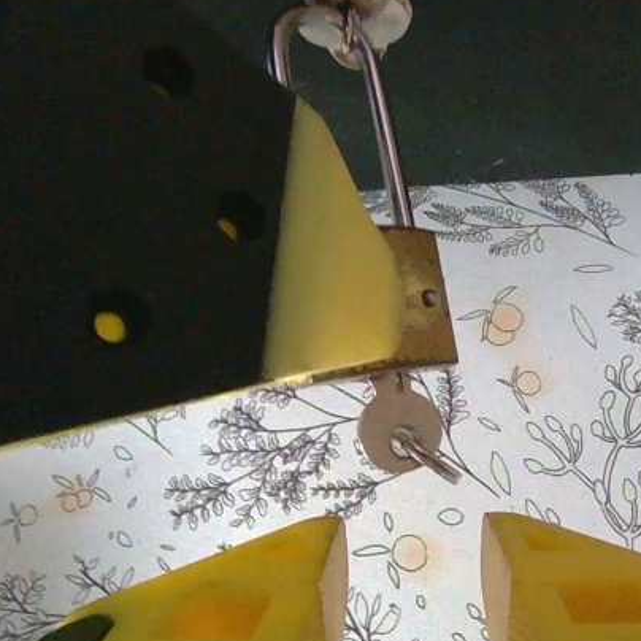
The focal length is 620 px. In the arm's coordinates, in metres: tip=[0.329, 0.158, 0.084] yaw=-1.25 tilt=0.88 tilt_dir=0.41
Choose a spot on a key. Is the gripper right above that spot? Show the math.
Key: at (397, 427)
Spot straight below the gripper: (442, 566)
Gap right in the picture ≈ -0.004 m
Gap up in the picture ≈ 0.020 m
Picture right, in the arm's axes = (cos(yaw), sin(yaw)) = (cos(-1.25), sin(-1.25)) = (0.315, -0.949)
Picture up, in the arm's axes = (-sin(yaw), cos(yaw)) = (0.949, 0.315)
Move = gap right * picture right + gap up * picture up = -0.004 * (0.315, -0.949) + 0.020 * (0.949, 0.315) = (0.018, 0.010) m
New position = tip + move = (0.329, 0.158) + (0.018, 0.010) = (0.347, 0.168) m
Distance to move = sqrt(0.018^2 + 0.010^2) = 0.021 m
Lined up (within 0.02 m)? 0.021 >= 0.02, so no
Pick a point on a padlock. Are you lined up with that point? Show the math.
Padlock: at (429, 302)
Spot straight below the gripper: (442, 566)
Gap right in the picture ≈ 0.003 m
Gap up in the picture ≈ 0.041 m
Picture right, in the arm's axes = (cos(yaw), sin(yaw)) = (cos(-1.25), sin(-1.25)) = (0.315, -0.949)
Picture up, in the arm's axes = (-sin(yaw), cos(yaw)) = (0.949, 0.315)
Move = gap right * picture right + gap up * picture up = 0.003 * (0.315, -0.949) + 0.041 * (0.949, 0.315) = (0.040, 0.010) m
New position = tip + move = (0.329, 0.158) + (0.040, 0.010) = (0.369, 0.168) m
Distance to move = sqrt(0.040^2 + 0.010^2) = 0.041 m
Lined up (within 0.02 m)? 0.041 >= 0.02, so no
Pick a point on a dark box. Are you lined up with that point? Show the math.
Dark box: at (608, 56)
Spot straight below the gripper: (442, 566)
Gap right in the picture ≈ 0.047 m
Gap up in the picture ≈ 0.106 m
Picture right, in the arm's axes = (cos(yaw), sin(yaw)) = (cos(-1.25), sin(-1.25)) = (0.315, -0.949)
Picture up, in the arm's axes = (-sin(yaw), cos(yaw)) = (0.949, 0.315)
Move = gap right * picture right + gap up * picture up = 0.047 * (0.315, -0.949) + 0.106 * (0.949, 0.315) = (0.115, -0.011) m
New position = tip + move = (0.329, 0.158) + (0.115, -0.011) = (0.444, 0.147) m
Distance to move = sqrt(0.115^2 + (-0.011)^2) = 0.116 m
Lined up (within 0.02 m)? 0.116 >= 0.02, so no
